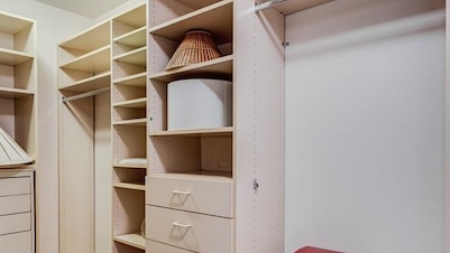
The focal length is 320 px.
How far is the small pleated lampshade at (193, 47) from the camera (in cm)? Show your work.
Opposite edges: (165, 69), (222, 55)
Physical span ≈ 31.1 cm
Span in the image = √((222 - 165)² + (69 - 55)²) = 59 px
Distance from the camera = focal length × physical span / span in the image = 320 × 31.1 / 59 = 168.7 cm
